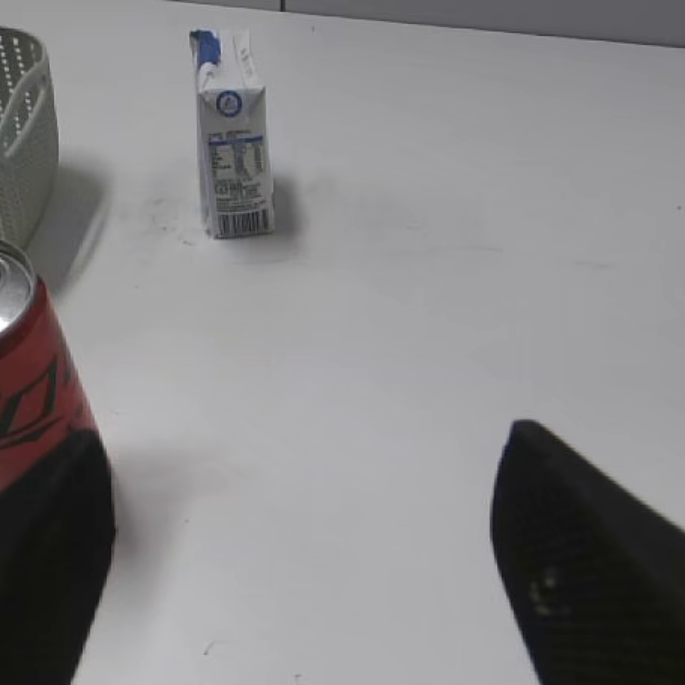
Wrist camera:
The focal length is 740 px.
[request] Am I, at my fingertips, closer than 10 cm to the blue-and-white milk carton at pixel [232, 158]?
[reply] no
